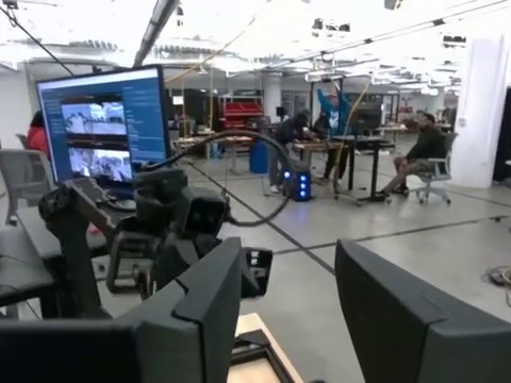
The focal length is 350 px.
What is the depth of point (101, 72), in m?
1.100
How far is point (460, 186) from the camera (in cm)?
571.5
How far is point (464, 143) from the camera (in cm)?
539.9
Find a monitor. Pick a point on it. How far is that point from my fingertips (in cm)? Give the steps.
Where the fingertips would meet: pixel (289, 251), depth ~ 10.9 cm
Monitor: pixel (102, 106), depth ~ 113.5 cm
Forward = object depth - fingertip depth = 113.5 - 10.9 = 102.6 cm
Right of the fingertips ~ -51.5 cm
Down from the fingertips ~ -30.1 cm
Distance = sqrt(forward**2 + right**2 + down**2) = sqrt(102.6**2 + (-51.5)**2 + (-30.1)**2) = 118.7 cm
